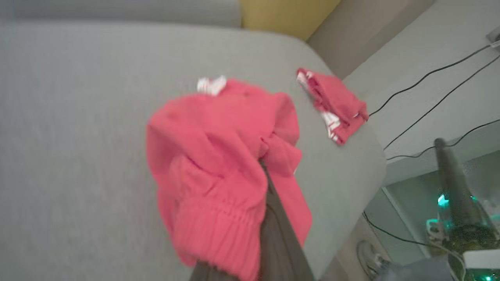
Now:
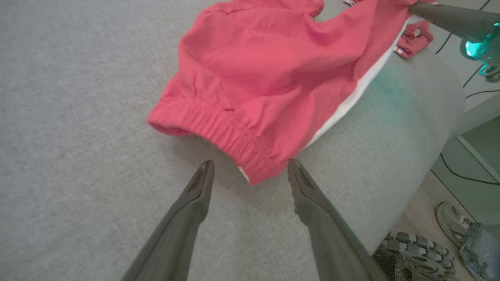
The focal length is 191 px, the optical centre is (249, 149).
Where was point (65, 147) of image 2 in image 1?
out of view
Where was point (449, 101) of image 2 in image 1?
[368, 180]
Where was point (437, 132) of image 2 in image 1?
[352, 214]
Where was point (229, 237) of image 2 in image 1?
out of view
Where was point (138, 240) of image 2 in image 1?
out of view
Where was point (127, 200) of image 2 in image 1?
out of view
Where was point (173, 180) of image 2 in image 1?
out of view
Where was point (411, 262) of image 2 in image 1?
out of view
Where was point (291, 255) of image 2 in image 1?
out of view
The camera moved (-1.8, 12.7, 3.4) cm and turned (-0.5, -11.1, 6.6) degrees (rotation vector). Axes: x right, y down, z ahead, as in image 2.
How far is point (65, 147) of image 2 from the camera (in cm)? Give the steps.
In image 1: out of view, so can't triangulate
Estimated depth ~ 12.3 cm
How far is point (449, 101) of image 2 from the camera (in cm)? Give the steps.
In image 1: (368, 180)
Lens distortion: too large to triangulate
Estimated depth ~ 35.5 cm
